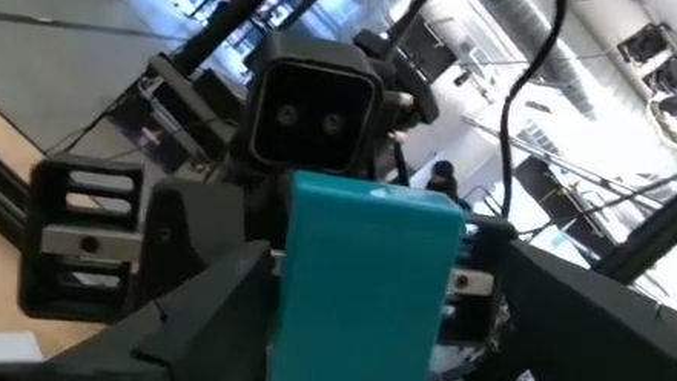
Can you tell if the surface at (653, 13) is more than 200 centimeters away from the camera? Yes
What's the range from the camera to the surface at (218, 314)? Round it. Depth: 8 centimeters.
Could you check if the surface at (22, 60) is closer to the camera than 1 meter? No
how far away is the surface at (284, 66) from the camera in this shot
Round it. I'd say 18 centimeters.
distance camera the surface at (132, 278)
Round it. I'd estimate 18 centimeters.
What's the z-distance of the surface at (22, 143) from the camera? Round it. It's 65 centimeters away.
